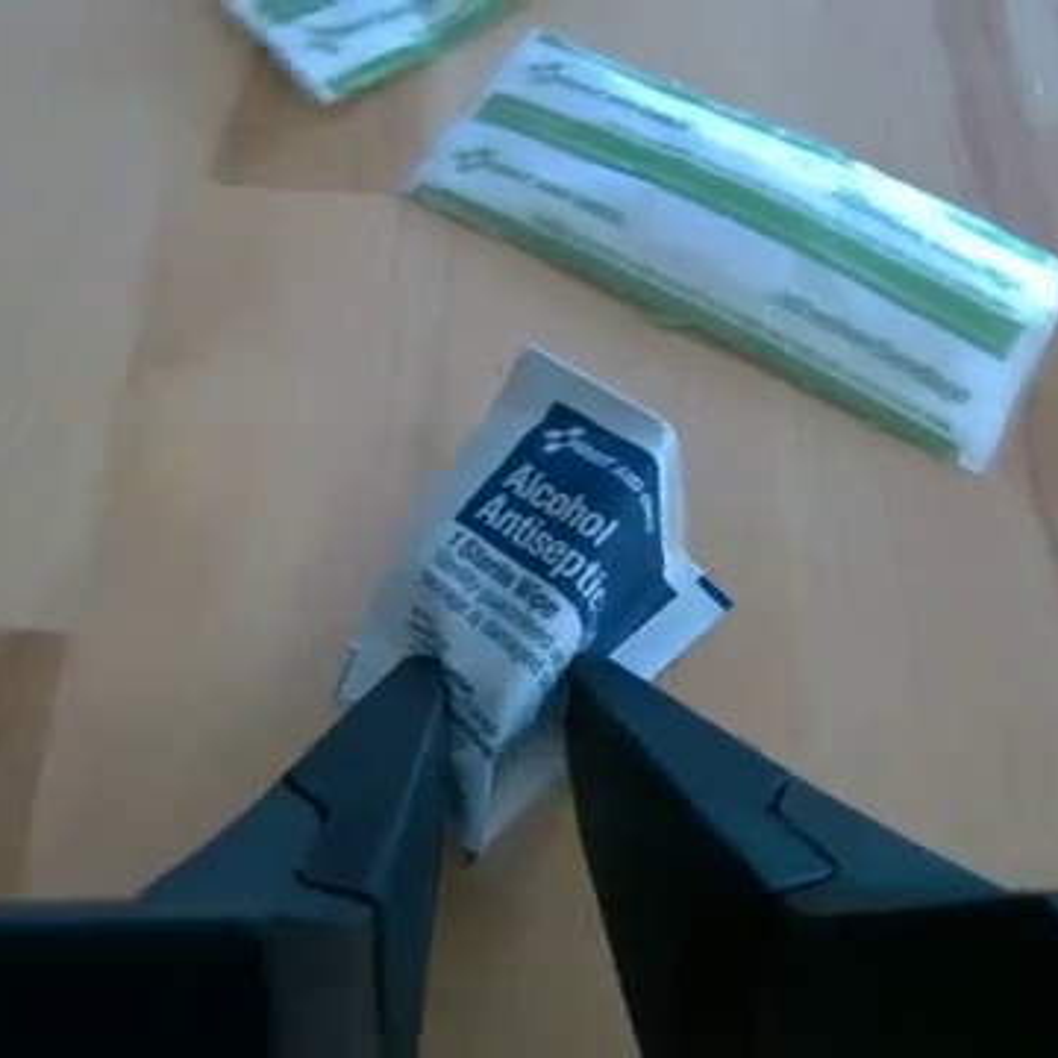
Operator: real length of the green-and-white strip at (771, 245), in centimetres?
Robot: I'd say 8.0 centimetres.
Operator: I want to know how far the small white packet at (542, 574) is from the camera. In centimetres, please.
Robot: Around 9.4 centimetres.
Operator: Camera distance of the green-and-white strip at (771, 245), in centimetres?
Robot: Estimated at 12.5 centimetres.
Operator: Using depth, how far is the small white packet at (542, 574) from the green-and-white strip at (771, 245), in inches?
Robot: ~2.5 inches
